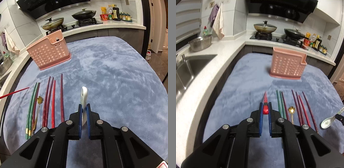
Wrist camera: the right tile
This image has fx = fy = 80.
Query: is the small gold spoon at [291, 110] nearer to camera compared to the blue cloth at [246, 84]
(yes/no)
Result: yes
Query: Assess if the surface at [262, 47] is at a larger distance from the camera than the pink perforated utensil holder at [288, 64]. (yes/no)
Result: yes
Query: Compute the depth difference, the surface at [221, 63] minus the surface at [256, 139]. [cm] Tell me briefly.
Result: 18.7 centimetres, approximately.
Query: Is the surface at [288, 115] located more distant from the camera compared to the surface at [238, 84]? (yes/no)
Result: no
Query: Check: the surface at [247, 80] nearer than 20 centimetres to camera? (yes/no)
Result: no
Query: From where this photo was taken, how far away is the surface at [303, 100]? [cm] Tell me briefly.
Result: 31.2 centimetres, roughly.
